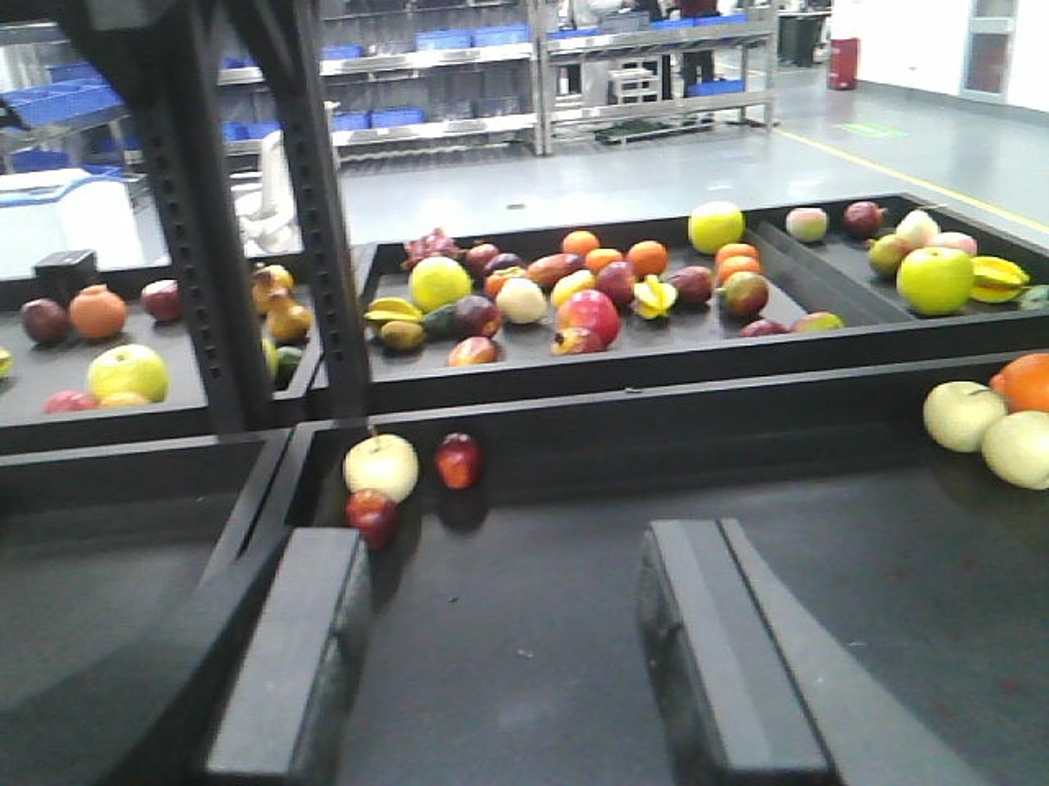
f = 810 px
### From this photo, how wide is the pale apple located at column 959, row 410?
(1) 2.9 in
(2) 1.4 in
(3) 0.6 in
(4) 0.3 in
(1)

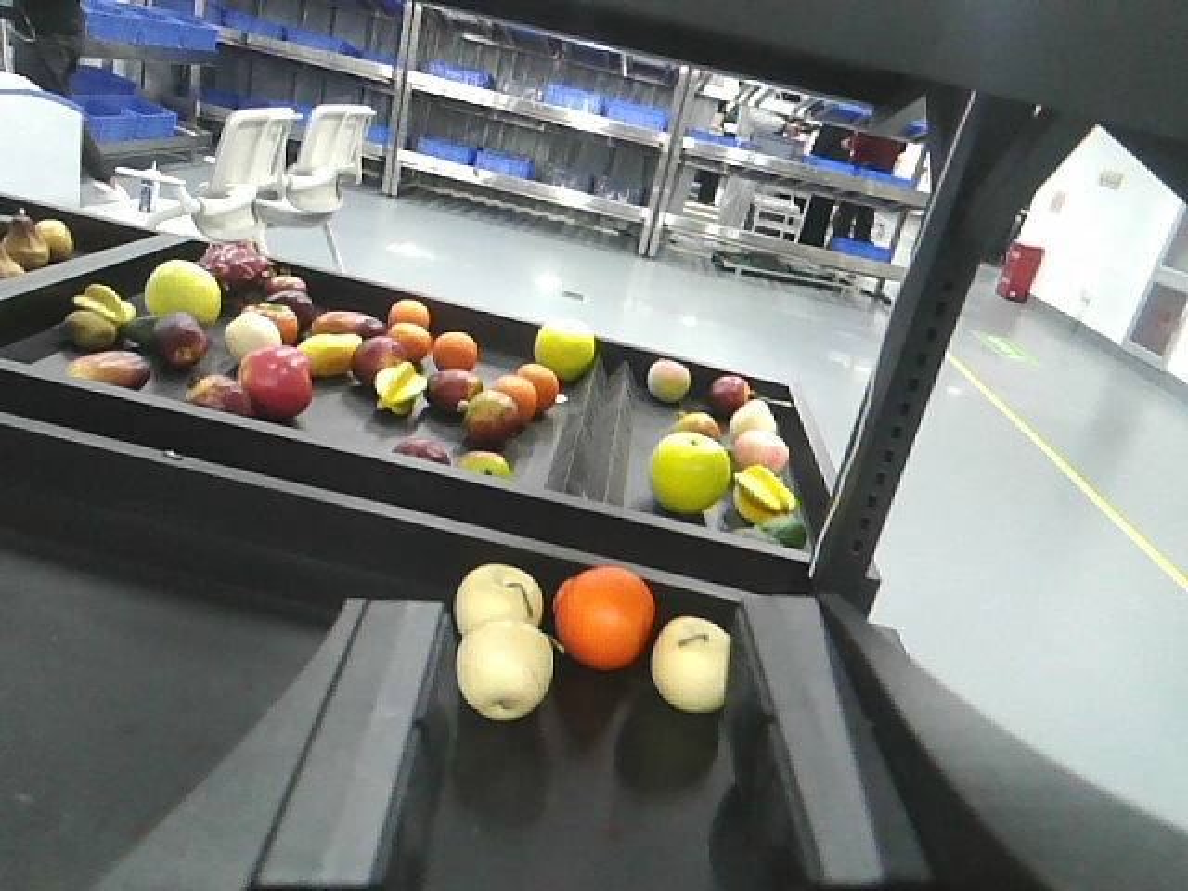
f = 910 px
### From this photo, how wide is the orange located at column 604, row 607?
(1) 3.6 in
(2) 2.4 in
(1)

